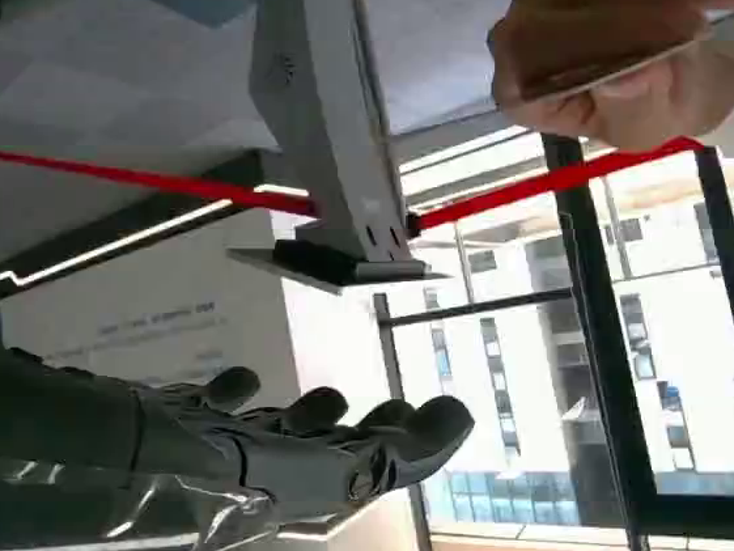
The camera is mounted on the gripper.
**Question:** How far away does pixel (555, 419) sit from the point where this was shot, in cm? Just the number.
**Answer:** 353.1

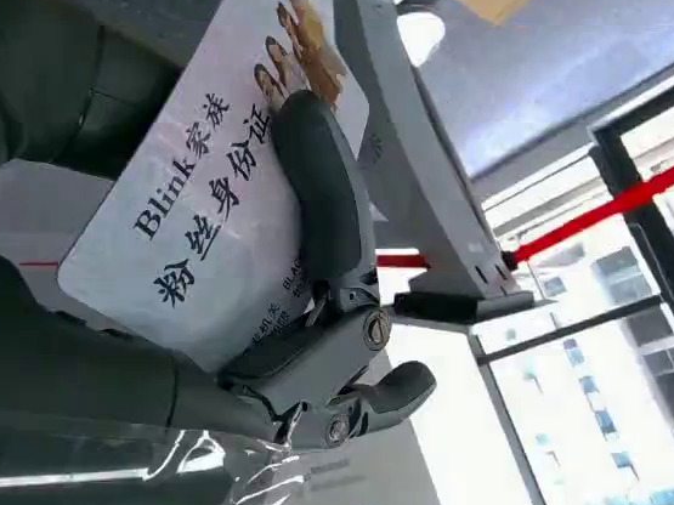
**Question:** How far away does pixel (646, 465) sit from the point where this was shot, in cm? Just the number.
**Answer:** 317.2

